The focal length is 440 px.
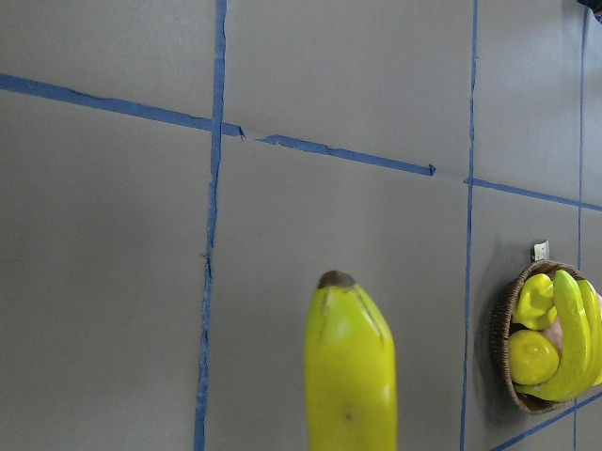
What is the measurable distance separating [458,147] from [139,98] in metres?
0.429

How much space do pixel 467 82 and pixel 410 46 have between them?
12.9 centimetres

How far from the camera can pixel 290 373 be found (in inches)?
16.48

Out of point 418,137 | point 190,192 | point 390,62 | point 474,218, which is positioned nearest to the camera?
point 190,192

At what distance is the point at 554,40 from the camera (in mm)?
790

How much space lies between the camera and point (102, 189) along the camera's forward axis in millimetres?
314

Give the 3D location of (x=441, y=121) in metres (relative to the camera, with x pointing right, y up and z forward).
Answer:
(0.183, 0.139, 0.571)

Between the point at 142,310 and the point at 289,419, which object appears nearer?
the point at 142,310

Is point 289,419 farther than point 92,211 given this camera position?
Yes

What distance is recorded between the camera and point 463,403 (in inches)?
23.71

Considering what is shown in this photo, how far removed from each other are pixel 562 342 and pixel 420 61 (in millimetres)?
420

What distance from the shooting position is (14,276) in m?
0.280

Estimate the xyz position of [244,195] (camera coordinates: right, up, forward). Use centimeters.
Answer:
(-5.1, 2.8, 38.6)

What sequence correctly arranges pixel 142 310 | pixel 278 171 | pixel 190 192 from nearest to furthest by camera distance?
pixel 142 310
pixel 190 192
pixel 278 171

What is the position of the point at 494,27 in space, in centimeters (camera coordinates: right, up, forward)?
(29.0, 30.2, 65.7)

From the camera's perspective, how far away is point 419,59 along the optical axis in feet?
1.781

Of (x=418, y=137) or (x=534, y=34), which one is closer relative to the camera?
(x=418, y=137)

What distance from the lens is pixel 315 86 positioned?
43.8 cm

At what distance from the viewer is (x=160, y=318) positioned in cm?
34.0

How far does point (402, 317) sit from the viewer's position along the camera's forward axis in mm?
523

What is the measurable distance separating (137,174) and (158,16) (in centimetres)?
12.5

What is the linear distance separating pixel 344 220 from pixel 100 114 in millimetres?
254

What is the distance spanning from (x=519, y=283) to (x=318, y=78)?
0.403 meters
